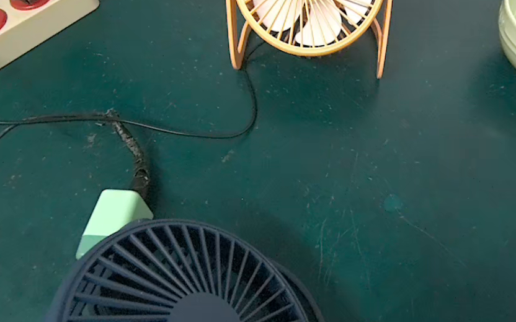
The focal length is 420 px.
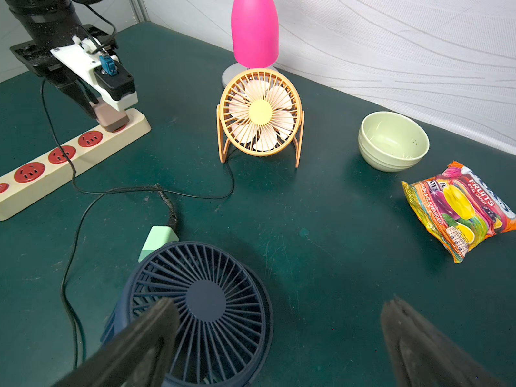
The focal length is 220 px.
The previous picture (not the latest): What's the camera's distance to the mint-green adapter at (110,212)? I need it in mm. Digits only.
307
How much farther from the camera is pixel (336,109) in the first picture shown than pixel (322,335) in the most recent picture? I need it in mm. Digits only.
116
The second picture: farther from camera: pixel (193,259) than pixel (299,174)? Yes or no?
No
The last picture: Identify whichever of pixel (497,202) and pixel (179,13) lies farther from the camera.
pixel (179,13)
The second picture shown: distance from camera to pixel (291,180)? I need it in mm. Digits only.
396
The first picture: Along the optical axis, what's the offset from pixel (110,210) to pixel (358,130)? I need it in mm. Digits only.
60
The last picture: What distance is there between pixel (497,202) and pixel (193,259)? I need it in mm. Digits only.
448
